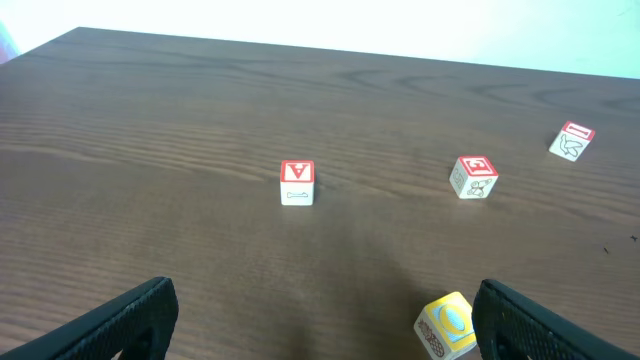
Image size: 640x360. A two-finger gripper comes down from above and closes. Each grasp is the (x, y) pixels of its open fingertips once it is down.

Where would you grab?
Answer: [[445, 163], [504, 198]]

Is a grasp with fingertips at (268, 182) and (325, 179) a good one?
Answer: Yes

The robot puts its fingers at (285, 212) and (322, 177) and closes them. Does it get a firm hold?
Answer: Yes

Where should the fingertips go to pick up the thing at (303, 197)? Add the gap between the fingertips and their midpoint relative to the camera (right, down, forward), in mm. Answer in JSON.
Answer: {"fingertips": [[270, 189], [324, 190]], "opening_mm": 52, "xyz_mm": [-24, 8, 312]}

